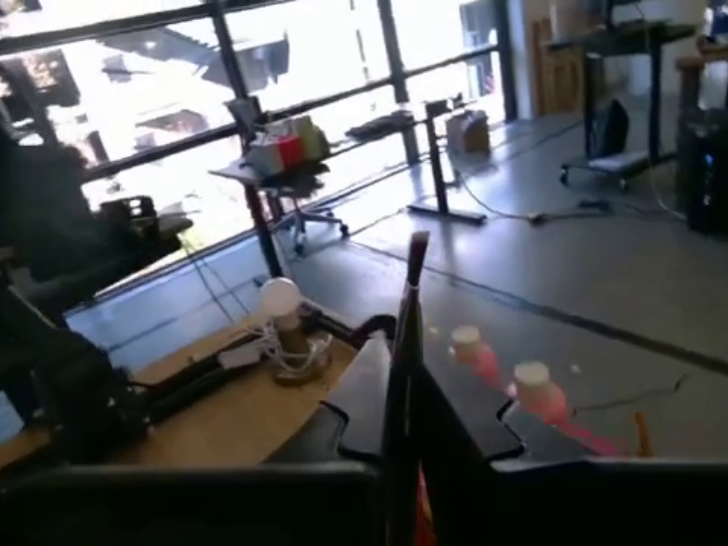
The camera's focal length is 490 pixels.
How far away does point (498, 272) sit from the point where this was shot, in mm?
2660mm from the camera.
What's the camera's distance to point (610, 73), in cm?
It's 357.1cm away.
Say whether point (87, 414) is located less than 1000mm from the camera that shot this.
Yes
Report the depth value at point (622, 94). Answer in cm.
359.1cm, roughly.
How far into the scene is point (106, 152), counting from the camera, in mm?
It's about 3199mm away.
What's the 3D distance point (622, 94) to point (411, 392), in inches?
Best guess: 165.3in.
